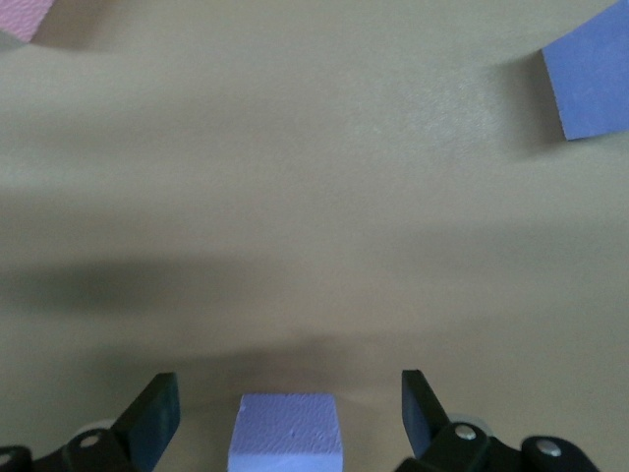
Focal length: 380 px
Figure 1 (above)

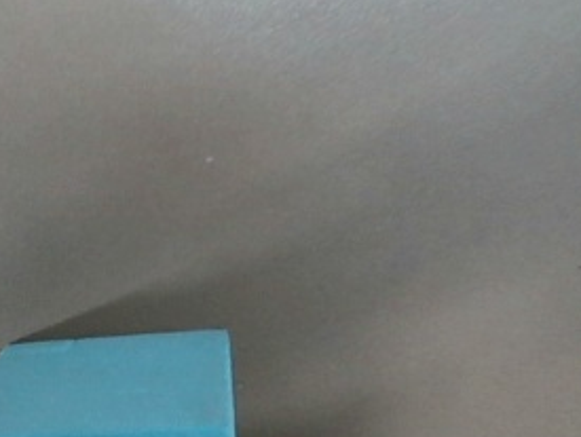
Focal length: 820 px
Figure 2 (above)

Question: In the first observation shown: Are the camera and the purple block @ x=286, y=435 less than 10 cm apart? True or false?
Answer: False.

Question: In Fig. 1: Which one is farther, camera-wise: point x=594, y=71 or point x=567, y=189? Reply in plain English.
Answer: Of point x=594, y=71 and point x=567, y=189, the more remote from the camera is point x=567, y=189.

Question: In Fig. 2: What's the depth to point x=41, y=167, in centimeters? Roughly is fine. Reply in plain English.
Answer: The distance between the lens and point x=41, y=167 is 21 cm.

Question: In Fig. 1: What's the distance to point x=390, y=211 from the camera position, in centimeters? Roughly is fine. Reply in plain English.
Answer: The camera sees point x=390, y=211 at a depth of 24 cm.

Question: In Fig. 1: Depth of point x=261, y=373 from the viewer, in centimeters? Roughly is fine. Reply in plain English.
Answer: From the lens, point x=261, y=373 is about 25 cm away.

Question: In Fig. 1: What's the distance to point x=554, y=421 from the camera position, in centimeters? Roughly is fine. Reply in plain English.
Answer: Judging by eye, point x=554, y=421 is 26 cm from the camera.

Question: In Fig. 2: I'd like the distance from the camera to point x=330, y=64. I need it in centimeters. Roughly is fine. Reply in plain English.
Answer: The distance from the camera to point x=330, y=64 is 21 cm.

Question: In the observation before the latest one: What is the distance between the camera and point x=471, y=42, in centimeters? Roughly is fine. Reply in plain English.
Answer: Relative to the camera, point x=471, y=42 sits at a depth of 22 cm.

